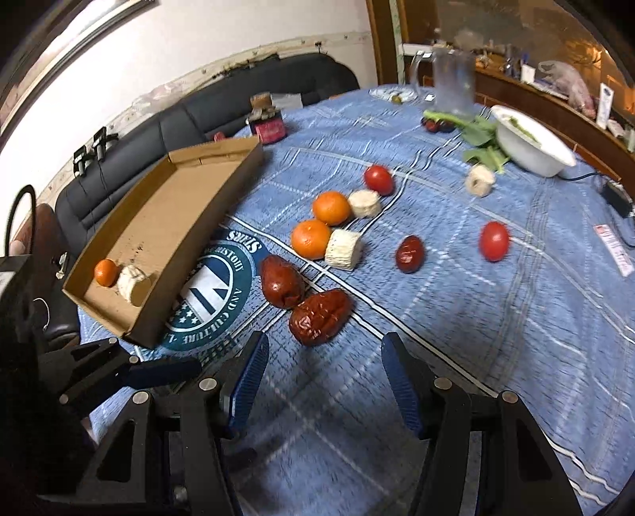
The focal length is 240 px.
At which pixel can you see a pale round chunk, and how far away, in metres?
(133, 283), 0.178 metres

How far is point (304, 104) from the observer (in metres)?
1.017

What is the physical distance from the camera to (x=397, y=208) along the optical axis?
0.221 meters

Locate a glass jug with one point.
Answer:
(452, 86)

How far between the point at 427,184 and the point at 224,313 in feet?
0.769

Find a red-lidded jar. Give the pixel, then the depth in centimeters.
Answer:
(268, 126), 34.0 centimeters

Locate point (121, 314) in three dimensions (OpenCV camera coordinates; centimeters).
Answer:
(-21.4, 4.4, 19.1)

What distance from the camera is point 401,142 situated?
300 mm

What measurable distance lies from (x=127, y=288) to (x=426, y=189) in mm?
314

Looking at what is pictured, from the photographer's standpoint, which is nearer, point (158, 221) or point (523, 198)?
point (523, 198)

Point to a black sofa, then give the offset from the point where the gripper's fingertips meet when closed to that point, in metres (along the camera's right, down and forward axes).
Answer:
(131, 158), offset (-0.898, -0.573, 0.659)

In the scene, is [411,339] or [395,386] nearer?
[395,386]

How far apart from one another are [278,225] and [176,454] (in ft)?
0.725

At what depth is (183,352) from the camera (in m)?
0.166

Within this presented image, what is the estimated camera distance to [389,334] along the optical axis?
0.112m

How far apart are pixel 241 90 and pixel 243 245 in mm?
1113

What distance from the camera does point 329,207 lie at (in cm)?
20.2

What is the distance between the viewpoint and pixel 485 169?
0.206 metres

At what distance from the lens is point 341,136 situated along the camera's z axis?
331 mm

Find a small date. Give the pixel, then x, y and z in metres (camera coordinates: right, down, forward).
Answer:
(410,255), at (0.063, -0.013, 0.169)

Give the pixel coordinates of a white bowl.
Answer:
(531, 141)

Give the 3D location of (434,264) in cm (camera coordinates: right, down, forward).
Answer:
(8.6, -0.7, 17.7)

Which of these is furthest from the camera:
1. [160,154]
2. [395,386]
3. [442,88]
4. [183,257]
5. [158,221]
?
[160,154]
